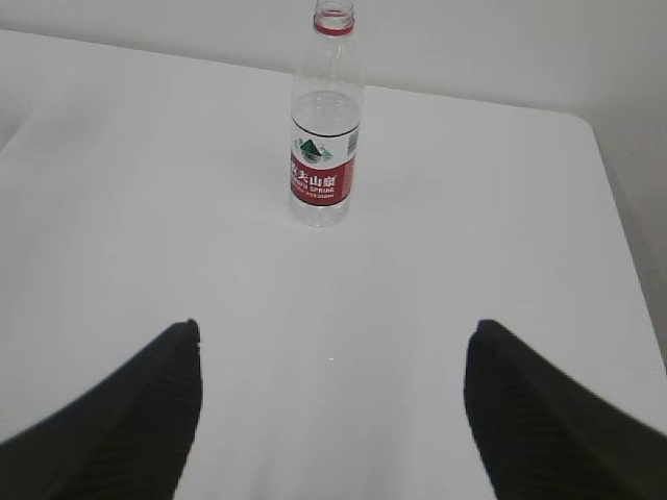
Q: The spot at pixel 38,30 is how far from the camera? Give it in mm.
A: 731 millimetres
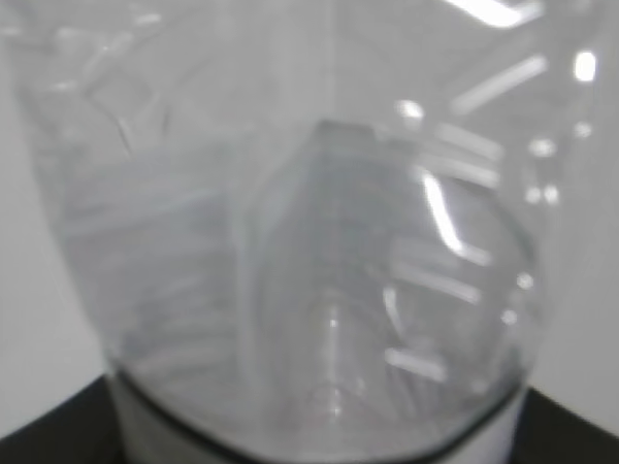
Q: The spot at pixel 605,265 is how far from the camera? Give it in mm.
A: 335 millimetres
